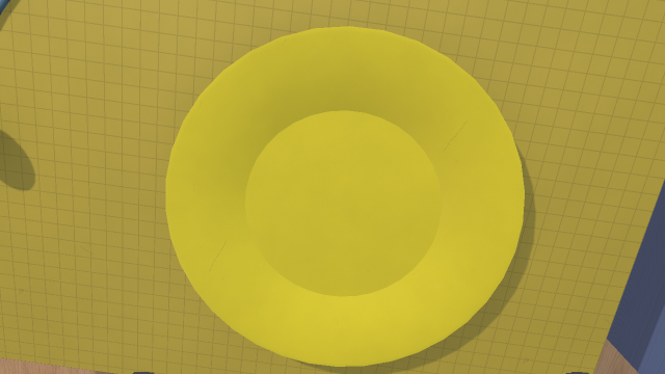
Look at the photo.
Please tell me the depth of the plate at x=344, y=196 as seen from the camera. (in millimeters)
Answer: 285
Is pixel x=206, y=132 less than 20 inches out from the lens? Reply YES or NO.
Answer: YES.
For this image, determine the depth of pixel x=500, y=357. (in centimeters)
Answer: 32.1
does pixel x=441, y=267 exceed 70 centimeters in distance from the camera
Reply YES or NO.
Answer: NO.
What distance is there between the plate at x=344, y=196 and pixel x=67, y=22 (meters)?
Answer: 0.201
